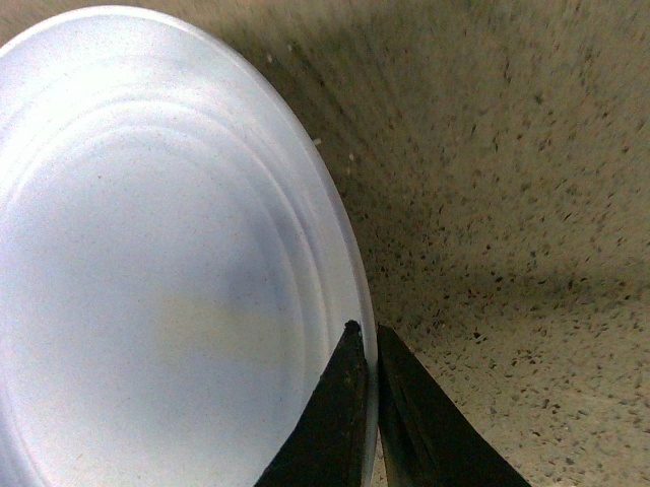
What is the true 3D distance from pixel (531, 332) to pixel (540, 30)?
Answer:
11.0 cm or so.
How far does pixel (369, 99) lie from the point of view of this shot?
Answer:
16.8 cm, roughly.
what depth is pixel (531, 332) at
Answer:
Its depth is about 14.1 cm.
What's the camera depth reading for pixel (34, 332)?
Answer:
I'd say 16.0 cm.
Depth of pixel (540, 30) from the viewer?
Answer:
Around 14.7 cm.
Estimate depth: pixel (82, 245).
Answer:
About 15.1 cm from the camera.
